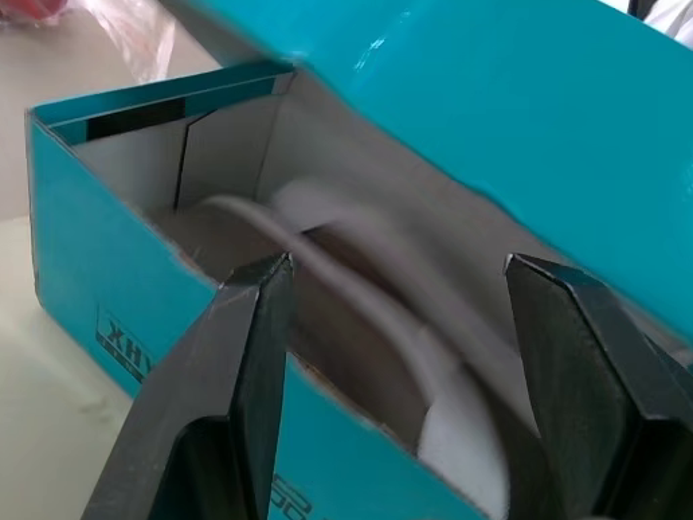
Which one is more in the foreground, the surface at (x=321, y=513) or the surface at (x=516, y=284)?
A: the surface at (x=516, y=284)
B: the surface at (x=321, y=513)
A
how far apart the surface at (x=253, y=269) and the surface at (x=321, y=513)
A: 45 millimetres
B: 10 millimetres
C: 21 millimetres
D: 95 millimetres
D
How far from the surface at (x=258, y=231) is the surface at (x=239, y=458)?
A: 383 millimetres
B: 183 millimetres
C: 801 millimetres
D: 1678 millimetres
B
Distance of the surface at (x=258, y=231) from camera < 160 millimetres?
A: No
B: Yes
A
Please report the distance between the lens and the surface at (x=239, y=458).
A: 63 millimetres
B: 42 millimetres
A
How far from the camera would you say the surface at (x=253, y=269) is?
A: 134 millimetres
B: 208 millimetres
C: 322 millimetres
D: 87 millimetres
D
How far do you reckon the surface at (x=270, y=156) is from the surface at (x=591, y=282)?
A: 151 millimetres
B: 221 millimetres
B
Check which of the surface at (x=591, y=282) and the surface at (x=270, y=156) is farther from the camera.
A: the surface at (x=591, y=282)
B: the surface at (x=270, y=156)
B
